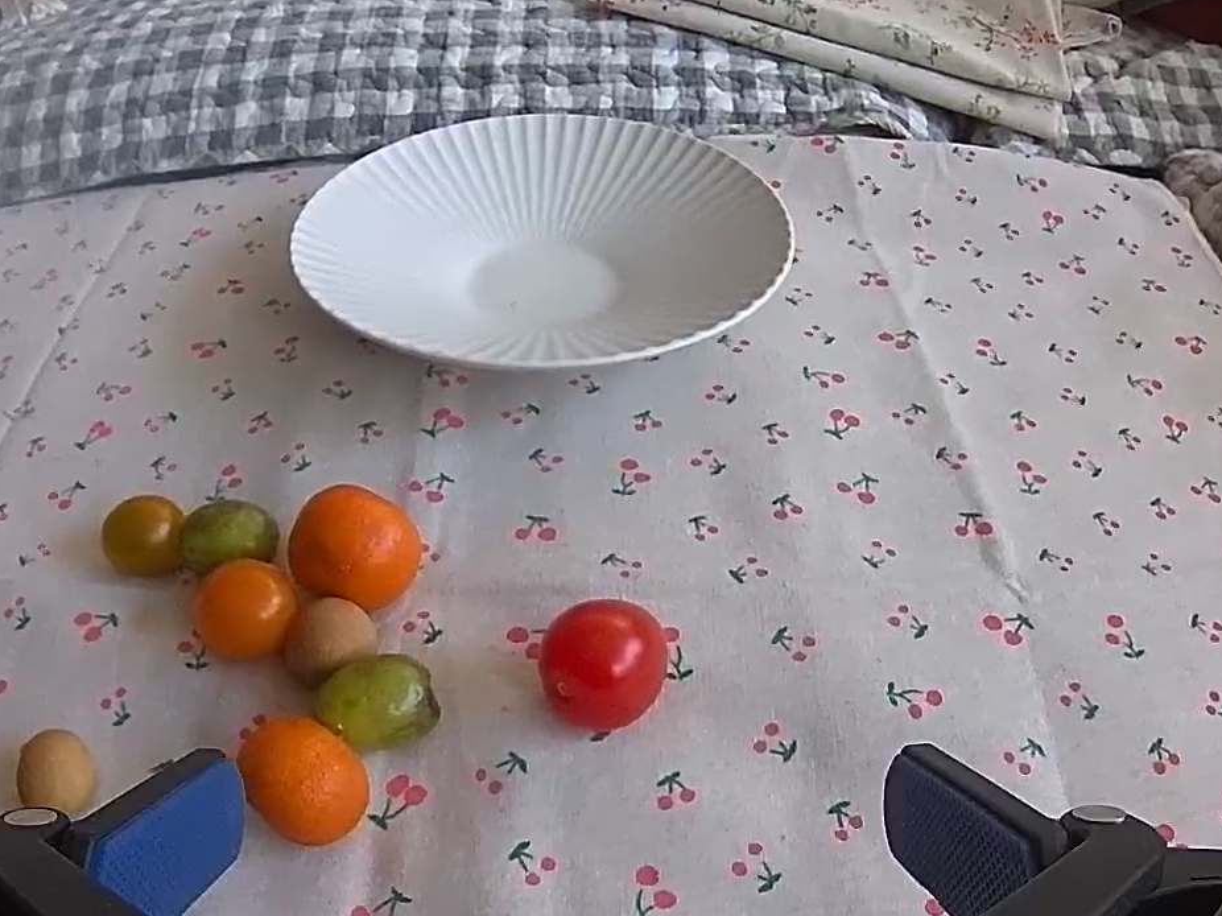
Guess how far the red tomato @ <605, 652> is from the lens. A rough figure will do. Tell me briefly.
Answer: From the viewpoint of this photo, the red tomato @ <605, 652> is 11 inches away.
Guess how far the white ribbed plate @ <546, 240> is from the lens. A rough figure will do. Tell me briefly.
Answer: From the viewpoint of this photo, the white ribbed plate @ <546, 240> is 18 inches away.
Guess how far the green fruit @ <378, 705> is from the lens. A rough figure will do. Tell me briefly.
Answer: From the viewpoint of this photo, the green fruit @ <378, 705> is 11 inches away.
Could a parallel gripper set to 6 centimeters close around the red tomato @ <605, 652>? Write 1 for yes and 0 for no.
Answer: 1
